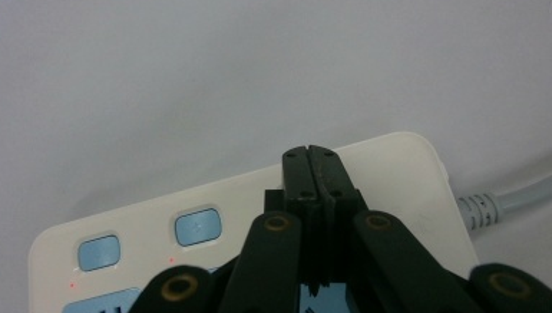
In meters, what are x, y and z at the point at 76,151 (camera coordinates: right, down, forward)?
(-0.107, -0.003, 0.168)

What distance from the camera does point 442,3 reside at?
15.2 cm

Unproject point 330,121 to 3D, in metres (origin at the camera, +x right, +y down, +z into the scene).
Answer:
(0.026, -0.017, 0.148)

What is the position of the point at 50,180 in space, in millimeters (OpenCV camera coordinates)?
(-120, 13, 167)

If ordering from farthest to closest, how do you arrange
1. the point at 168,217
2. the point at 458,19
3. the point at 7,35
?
1. the point at 7,35
2. the point at 458,19
3. the point at 168,217

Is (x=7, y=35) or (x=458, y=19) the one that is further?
(x=7, y=35)

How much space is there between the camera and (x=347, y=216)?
0.076 metres

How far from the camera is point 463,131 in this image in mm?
137

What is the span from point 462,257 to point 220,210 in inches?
3.36

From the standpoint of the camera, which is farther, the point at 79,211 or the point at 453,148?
the point at 79,211

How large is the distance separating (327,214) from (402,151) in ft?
0.169

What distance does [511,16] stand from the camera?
5.70 inches

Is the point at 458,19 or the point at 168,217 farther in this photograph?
the point at 458,19

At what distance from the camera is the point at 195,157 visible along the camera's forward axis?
0.156 metres

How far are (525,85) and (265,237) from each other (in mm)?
144

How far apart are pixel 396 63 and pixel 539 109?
6.5cm

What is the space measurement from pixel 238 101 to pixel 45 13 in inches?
5.63

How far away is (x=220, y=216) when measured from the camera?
118 mm

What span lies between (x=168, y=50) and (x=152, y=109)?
3.5 cm

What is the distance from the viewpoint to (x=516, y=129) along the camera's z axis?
0.439 ft

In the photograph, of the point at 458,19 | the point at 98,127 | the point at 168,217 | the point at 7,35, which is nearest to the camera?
the point at 168,217

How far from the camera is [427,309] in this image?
0.155 feet

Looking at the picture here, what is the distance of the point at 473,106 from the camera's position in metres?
0.139
